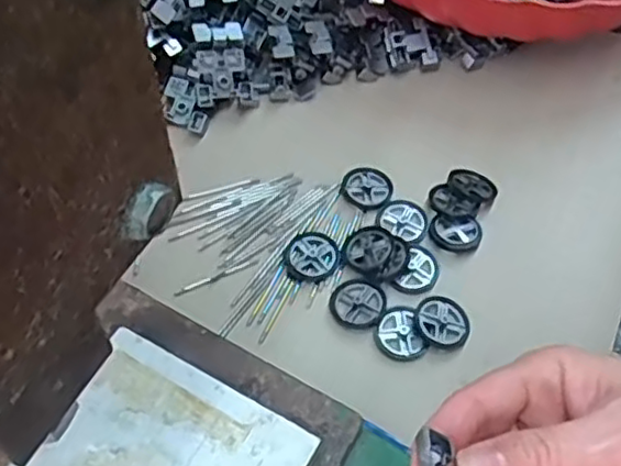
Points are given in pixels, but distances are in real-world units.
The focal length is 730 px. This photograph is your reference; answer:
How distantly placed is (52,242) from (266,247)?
10.28 inches

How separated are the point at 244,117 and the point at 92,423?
0.711 feet

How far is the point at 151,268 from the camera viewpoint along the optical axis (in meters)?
0.376

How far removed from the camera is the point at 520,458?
23.0 cm

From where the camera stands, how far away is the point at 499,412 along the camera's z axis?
0.254 meters

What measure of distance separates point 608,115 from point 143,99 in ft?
1.222

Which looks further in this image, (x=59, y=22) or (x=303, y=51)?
(x=303, y=51)

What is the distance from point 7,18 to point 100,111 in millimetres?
27

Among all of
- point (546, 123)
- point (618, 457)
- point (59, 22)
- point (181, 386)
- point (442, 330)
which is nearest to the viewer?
point (59, 22)

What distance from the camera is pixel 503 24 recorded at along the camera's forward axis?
0.406m

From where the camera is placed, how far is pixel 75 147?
11.4cm

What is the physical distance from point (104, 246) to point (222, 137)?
11.65 inches

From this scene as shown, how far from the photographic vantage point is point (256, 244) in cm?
38.1

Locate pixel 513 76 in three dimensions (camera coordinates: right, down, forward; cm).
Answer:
(12.6, -9.7, 45.0)

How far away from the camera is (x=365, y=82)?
448 mm

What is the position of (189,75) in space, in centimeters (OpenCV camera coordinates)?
(-7.0, -9.2, 42.9)

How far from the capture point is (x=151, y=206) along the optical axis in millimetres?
138

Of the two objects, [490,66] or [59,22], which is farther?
[490,66]

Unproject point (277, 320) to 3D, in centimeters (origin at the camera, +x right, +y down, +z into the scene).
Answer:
(-1.6, 4.3, 35.7)

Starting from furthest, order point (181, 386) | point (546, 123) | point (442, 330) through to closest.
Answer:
point (546, 123)
point (442, 330)
point (181, 386)

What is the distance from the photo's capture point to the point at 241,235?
384 millimetres

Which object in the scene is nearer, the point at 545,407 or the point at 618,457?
the point at 618,457

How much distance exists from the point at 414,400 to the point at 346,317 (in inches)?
2.02
